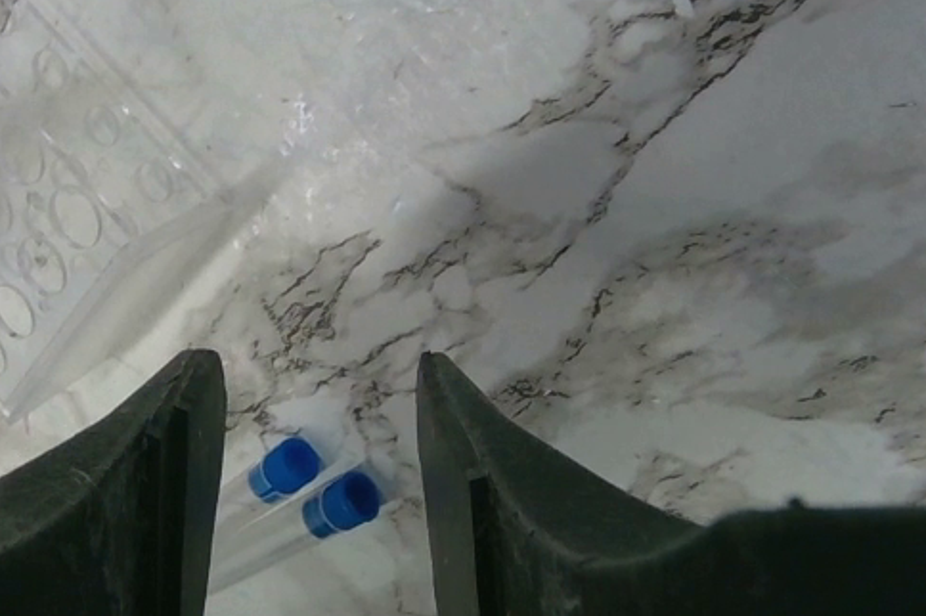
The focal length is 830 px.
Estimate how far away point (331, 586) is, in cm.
23.8
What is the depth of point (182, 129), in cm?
20.0
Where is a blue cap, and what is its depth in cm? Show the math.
Location: (345, 506)
Endpoints: (304, 524), (376, 488)
Size in pixels = √((376 − 304)² + (524 − 488)²) = 80 px
Physical size ≈ 2.1 cm
Distance = focal length × physical size ÷ size in pixels = 830 × 2.1 ÷ 80 = 21.8 cm
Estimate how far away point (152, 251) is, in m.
0.22
